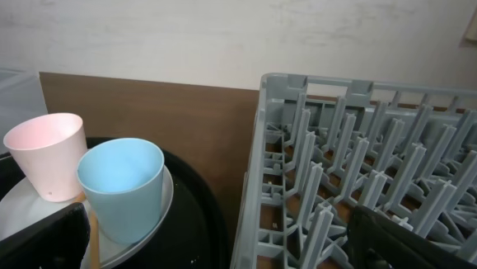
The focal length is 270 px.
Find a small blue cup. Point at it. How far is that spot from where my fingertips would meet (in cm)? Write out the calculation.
Where the fingertips would meet: at (213, 218), depth ≈ 9.5 cm
Small blue cup: at (120, 168), depth ≈ 27.9 cm
Ahead = object depth - fingertip depth = 27.9 - 9.5 = 18.4 cm
Right of the fingertips ≈ -9.8 cm
Down from the fingertips ≈ 1.6 cm
Distance = √(ahead² + right² + down²) = √(18.4² + (-9.8)² + 1.6²) = 20.9 cm
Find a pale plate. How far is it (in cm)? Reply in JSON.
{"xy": [21, 210], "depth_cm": 29.5}
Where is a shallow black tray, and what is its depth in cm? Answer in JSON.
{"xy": [188, 244], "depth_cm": 26.8}
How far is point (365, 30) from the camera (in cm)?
52.5
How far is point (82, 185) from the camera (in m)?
0.216
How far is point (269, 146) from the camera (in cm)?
41.6
